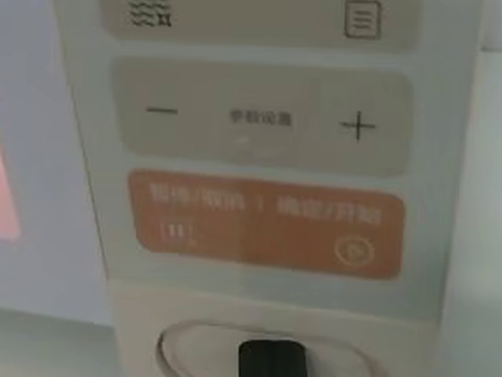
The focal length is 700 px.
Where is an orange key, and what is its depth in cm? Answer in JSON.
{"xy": [264, 225], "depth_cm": 15.0}
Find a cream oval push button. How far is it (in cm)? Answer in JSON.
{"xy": [204, 354], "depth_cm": 17.5}
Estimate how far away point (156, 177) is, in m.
0.150
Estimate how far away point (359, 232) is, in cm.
14.5
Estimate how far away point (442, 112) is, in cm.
12.7
